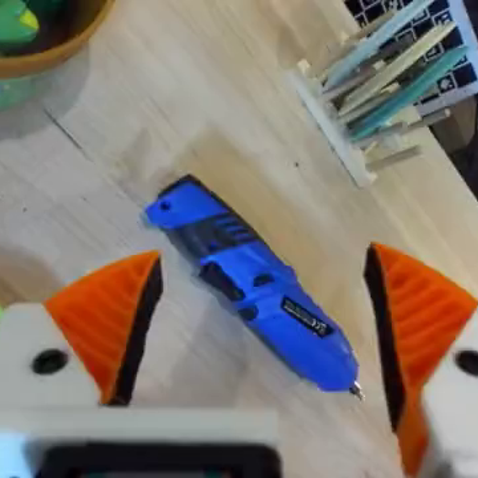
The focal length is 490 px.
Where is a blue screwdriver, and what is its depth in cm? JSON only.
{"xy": [250, 287], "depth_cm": 32.5}
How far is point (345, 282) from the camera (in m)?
0.427
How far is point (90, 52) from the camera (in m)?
0.326
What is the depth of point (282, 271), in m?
0.337
